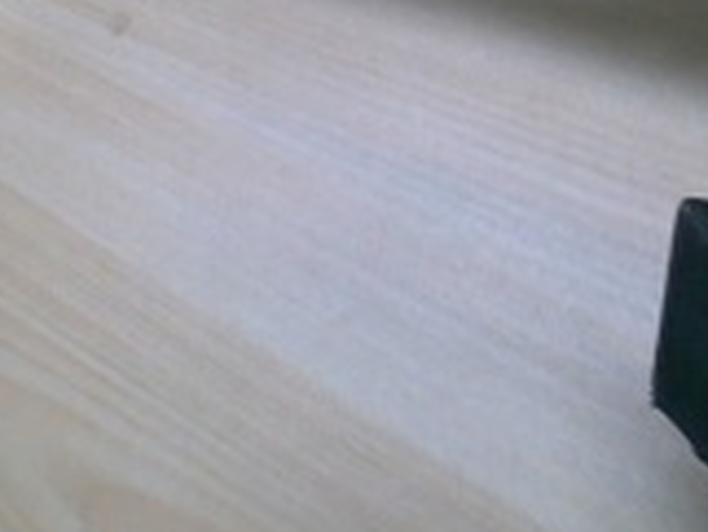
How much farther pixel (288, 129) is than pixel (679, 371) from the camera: 7.0 centimetres.
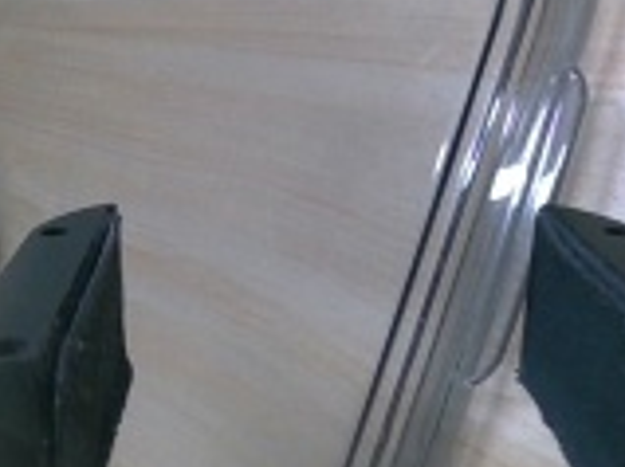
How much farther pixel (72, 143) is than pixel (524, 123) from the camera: 7.8 centimetres.
